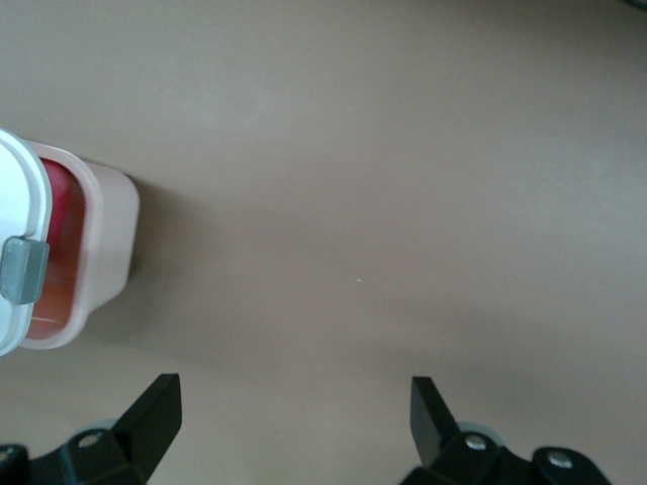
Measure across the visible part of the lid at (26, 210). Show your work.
True span ≈ 18.3 cm
Opposite edges: (26, 143), (26, 334)
Span in the image = 334 - 143 = 191 px
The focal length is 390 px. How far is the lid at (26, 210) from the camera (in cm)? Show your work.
Distance from the camera = focal length × true span / span in the image = 390 × 18.3 / 191 = 37.4 cm
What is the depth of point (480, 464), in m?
0.097
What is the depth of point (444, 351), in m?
0.576
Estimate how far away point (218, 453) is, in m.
0.627
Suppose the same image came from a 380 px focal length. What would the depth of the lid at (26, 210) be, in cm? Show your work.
Distance from the camera = focal length × true span / span in the image = 380 × 18.3 / 191 = 36.4 cm
